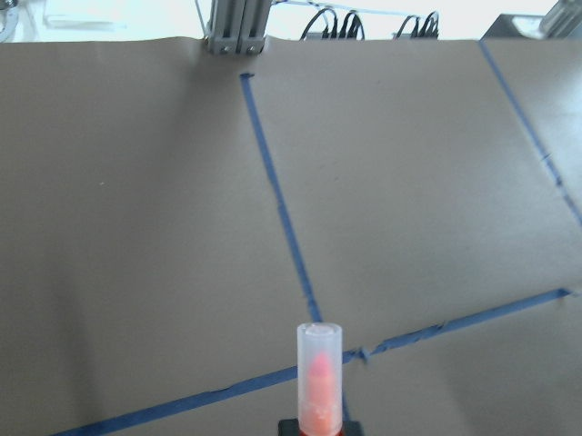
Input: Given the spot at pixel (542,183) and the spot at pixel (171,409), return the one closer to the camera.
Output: The spot at pixel (171,409).
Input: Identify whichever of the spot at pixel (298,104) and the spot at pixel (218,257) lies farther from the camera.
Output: The spot at pixel (298,104).
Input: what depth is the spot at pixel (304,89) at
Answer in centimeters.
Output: About 53.2 cm.
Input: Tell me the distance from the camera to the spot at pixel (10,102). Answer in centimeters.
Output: About 42.1 cm.
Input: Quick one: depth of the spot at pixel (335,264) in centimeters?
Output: About 43.3 cm.
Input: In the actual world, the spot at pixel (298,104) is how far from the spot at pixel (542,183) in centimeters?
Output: About 34.5 cm.
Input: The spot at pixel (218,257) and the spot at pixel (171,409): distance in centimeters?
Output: About 13.6 cm.
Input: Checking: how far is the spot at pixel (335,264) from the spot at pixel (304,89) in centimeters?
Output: About 23.4 cm.
